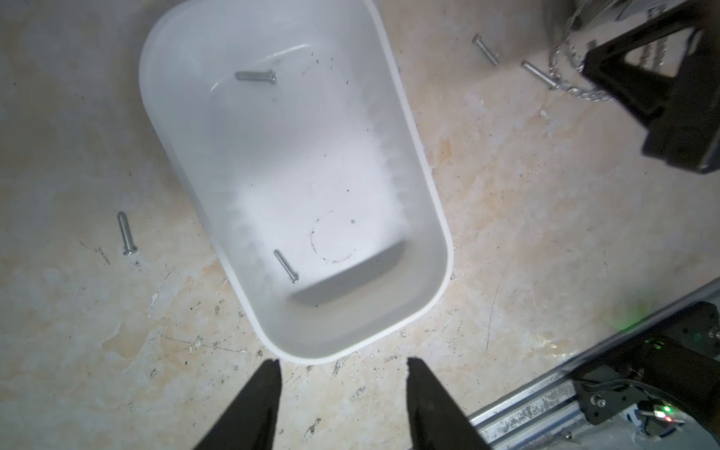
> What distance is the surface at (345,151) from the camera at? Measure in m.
0.24 m
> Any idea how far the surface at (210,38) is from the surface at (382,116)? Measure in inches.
6 in
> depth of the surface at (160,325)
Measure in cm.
23 cm
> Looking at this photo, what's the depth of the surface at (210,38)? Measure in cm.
18 cm
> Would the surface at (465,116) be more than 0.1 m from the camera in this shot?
yes
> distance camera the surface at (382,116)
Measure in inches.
9 in
